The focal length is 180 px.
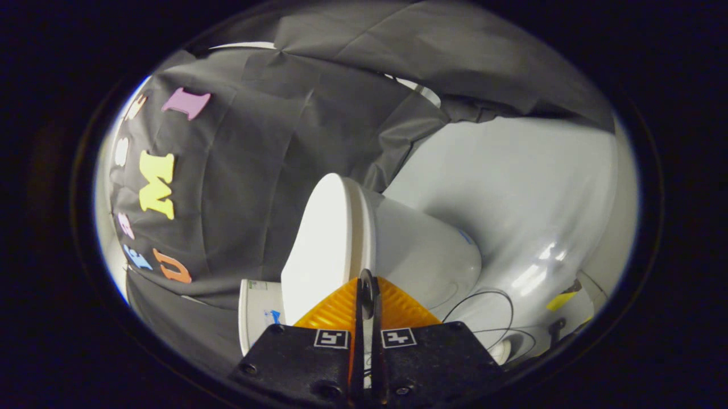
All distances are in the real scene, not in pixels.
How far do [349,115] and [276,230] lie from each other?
2.748ft

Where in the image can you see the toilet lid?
(318, 250)

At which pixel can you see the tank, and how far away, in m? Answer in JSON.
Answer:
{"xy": [258, 313], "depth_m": 0.386}

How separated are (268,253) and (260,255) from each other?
60mm

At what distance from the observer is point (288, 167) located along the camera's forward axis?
87.7 centimetres

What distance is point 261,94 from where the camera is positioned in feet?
1.945

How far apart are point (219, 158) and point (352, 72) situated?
791 mm

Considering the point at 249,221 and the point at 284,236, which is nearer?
the point at 249,221

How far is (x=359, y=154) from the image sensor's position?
3.240ft

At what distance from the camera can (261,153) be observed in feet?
2.517

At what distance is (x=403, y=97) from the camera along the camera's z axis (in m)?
0.728

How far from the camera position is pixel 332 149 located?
36.00 inches

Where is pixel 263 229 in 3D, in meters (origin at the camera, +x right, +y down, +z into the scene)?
(-0.619, 0.152, 0.934)

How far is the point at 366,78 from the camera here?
63.4 cm

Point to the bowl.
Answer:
[426,250]

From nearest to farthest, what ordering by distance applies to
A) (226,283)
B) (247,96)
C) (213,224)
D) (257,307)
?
(257,307) → (247,96) → (213,224) → (226,283)

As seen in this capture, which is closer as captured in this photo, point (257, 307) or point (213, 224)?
point (257, 307)

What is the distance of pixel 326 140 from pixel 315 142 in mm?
61

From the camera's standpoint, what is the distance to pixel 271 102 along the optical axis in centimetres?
64.7

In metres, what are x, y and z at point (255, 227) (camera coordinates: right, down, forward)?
(-0.655, 0.135, 0.900)
